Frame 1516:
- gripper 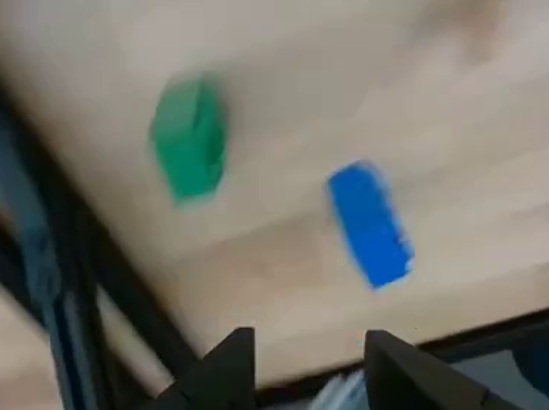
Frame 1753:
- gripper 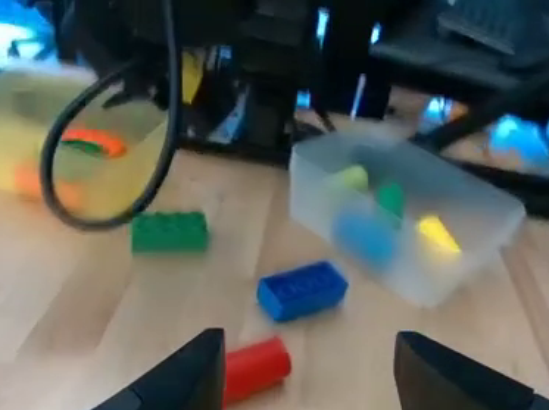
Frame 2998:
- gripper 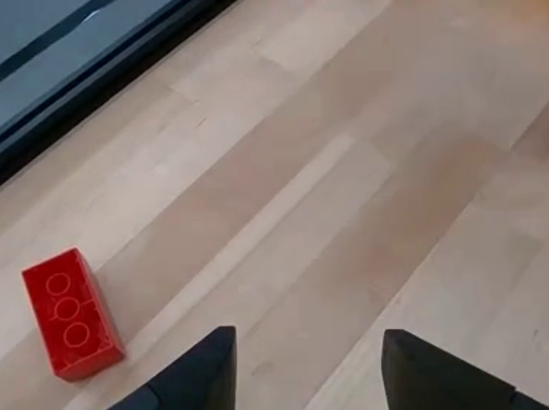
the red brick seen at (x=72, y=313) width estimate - 1.4 inches
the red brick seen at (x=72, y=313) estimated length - 2.7 inches
